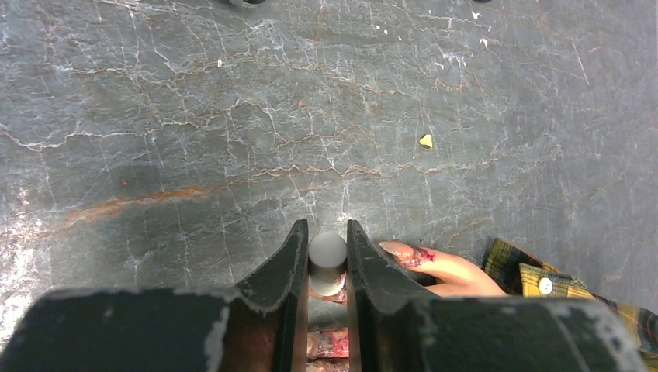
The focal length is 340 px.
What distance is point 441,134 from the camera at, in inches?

about 10.2 in

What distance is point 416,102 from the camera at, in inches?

about 9.6 in

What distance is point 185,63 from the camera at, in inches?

about 6.2 in

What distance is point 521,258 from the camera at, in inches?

about 11.1 in

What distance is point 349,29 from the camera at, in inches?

about 8.4 in

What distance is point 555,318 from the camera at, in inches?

about 1.3 in

